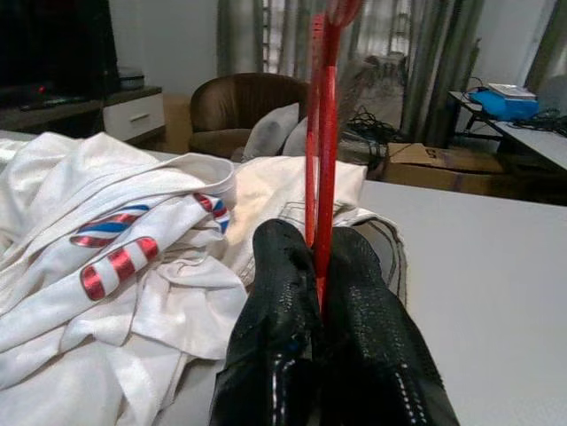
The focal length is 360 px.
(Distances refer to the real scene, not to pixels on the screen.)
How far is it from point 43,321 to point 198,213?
0.12 meters

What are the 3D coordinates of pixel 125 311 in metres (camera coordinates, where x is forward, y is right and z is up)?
(0.249, -0.108, -0.071)

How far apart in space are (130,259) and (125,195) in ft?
0.19

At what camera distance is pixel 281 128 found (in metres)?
1.28

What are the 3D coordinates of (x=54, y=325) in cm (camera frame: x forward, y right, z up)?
(22.8, -14.4, -7.3)

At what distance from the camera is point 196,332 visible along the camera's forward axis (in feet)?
0.89

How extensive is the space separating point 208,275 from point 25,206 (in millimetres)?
159

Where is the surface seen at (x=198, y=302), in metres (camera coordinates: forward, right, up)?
(0.283, -0.066, -0.072)

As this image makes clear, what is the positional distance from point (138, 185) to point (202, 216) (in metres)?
0.06

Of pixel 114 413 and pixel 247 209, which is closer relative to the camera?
pixel 114 413

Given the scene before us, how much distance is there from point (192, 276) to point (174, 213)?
0.05m

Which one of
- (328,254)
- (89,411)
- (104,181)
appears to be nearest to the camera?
(328,254)

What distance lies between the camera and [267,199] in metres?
0.37

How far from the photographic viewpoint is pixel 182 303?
0.28m

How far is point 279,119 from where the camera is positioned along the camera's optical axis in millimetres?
1292

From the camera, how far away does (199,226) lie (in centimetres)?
30.1

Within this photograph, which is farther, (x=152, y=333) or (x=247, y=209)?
(x=247, y=209)

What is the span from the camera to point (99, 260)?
24.9cm

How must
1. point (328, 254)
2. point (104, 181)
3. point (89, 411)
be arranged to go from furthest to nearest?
point (104, 181)
point (89, 411)
point (328, 254)

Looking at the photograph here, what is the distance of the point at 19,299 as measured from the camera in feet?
0.73

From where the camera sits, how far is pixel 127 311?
25.0cm

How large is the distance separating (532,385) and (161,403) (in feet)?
0.95

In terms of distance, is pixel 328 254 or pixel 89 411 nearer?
pixel 328 254
